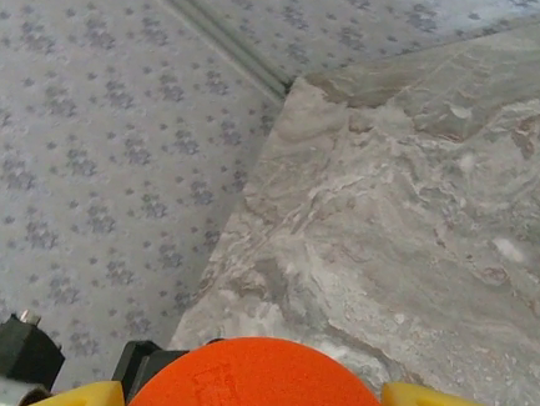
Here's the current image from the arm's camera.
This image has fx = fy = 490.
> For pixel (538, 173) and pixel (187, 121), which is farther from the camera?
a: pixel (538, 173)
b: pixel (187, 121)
b
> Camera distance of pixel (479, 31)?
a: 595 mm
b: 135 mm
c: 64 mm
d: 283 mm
a
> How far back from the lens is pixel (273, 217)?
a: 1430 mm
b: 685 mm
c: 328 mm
b
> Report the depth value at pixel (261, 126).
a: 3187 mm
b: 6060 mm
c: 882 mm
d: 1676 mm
c
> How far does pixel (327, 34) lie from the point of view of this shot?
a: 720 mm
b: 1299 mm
a
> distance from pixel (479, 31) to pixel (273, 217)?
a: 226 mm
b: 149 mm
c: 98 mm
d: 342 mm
d
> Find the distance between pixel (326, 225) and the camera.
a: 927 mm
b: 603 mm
b
